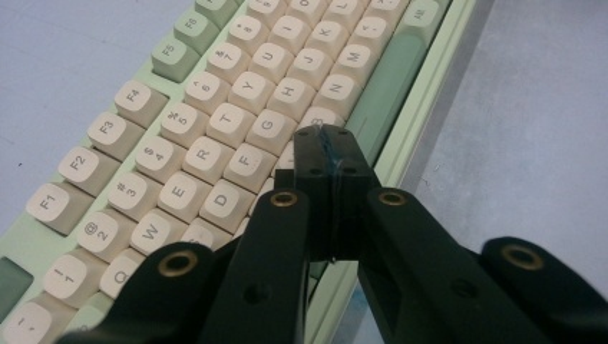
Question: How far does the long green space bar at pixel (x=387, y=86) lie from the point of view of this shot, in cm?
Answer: 13.5 centimeters

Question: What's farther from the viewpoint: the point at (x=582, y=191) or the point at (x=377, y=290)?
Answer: the point at (x=582, y=191)

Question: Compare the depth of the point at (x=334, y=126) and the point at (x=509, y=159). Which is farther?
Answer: the point at (x=509, y=159)

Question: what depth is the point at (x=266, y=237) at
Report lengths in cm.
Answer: 6.5 centimeters

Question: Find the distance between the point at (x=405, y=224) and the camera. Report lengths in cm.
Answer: 6.9 centimeters

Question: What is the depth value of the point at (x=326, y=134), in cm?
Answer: 10.7 centimeters

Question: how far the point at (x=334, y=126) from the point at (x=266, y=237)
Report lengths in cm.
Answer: 5.9 centimeters

